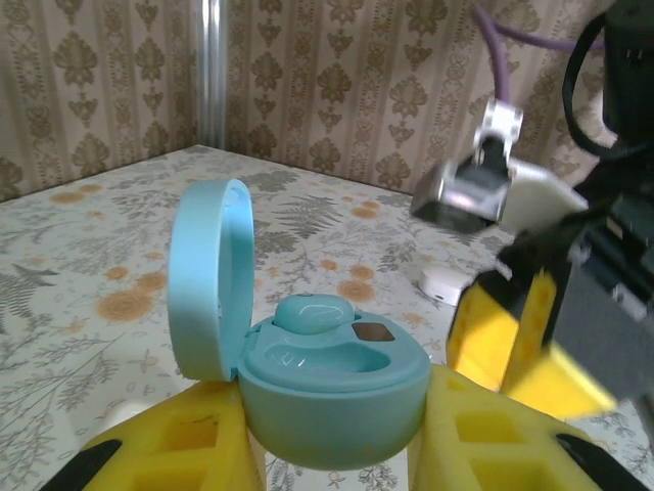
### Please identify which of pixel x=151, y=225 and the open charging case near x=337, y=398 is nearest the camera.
the open charging case near x=337, y=398

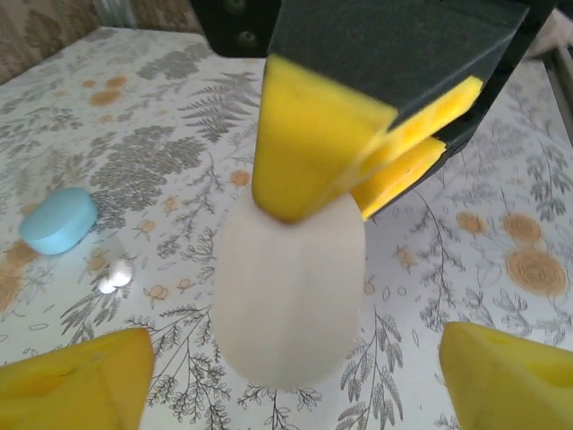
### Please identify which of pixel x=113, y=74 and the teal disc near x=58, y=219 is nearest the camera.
the teal disc near x=58, y=219

